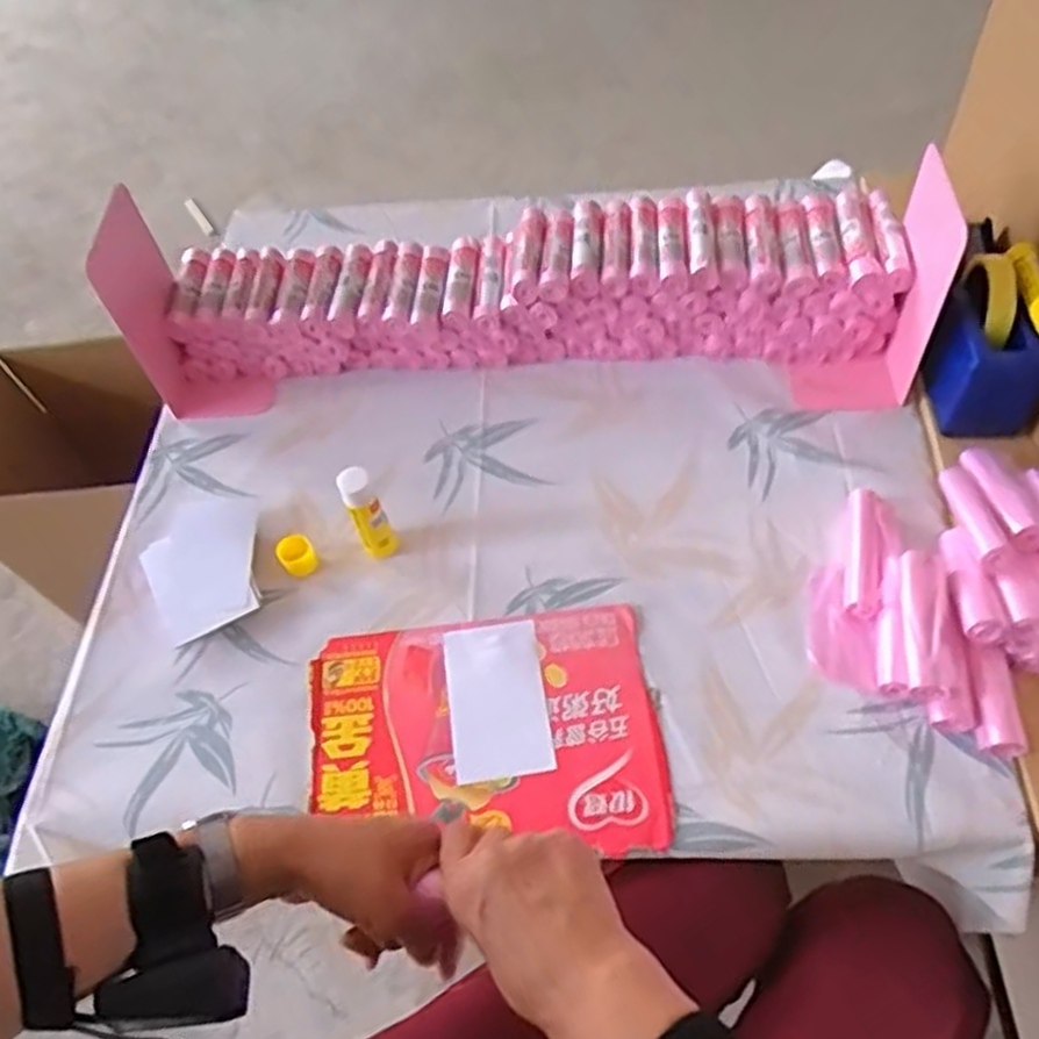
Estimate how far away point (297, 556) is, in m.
0.788
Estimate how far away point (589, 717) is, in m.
0.706
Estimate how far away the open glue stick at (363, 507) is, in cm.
77.3
